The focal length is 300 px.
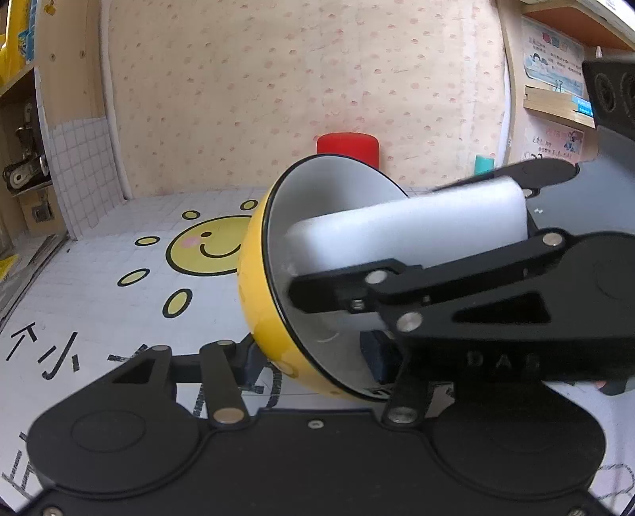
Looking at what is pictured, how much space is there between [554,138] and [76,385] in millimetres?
626

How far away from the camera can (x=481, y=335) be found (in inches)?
2.37

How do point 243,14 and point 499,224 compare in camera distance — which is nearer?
point 499,224

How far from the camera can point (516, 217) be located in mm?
88

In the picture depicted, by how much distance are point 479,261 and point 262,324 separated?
0.076 metres

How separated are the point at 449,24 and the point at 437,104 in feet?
0.403

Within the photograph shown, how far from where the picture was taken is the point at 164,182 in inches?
16.13

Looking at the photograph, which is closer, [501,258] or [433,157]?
[501,258]

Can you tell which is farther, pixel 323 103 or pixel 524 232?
pixel 323 103

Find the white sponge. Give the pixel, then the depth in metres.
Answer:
(409, 230), 0.104 metres

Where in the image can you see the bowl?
(274,278)

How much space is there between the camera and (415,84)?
324 mm

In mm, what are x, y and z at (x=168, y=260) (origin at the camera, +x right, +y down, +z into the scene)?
(-138, 0, 255)

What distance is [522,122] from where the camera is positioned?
1.039 ft

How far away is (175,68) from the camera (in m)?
0.308

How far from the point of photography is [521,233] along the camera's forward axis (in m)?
0.088

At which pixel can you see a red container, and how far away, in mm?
[347,147], 323 mm

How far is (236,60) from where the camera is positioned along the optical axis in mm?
311

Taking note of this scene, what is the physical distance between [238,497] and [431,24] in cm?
45.1

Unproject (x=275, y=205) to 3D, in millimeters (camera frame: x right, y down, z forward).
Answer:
(-16, -22, 115)
